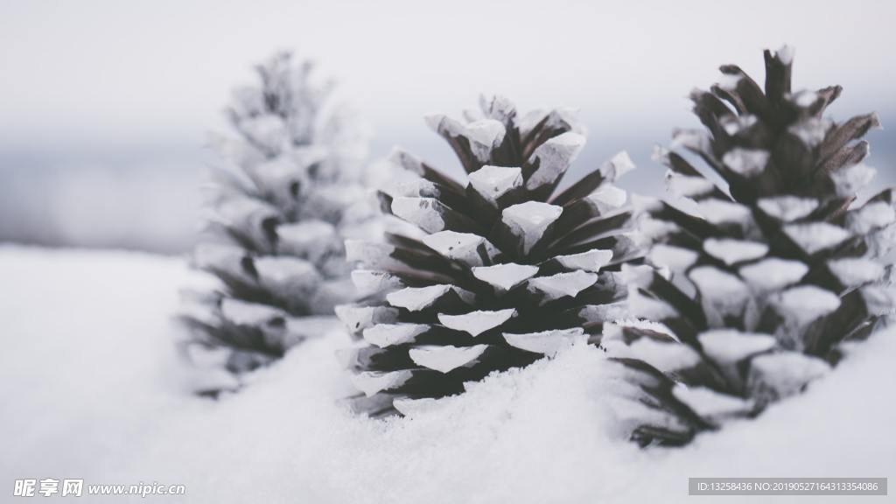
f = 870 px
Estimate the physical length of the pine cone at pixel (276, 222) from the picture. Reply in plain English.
around 0.085 m
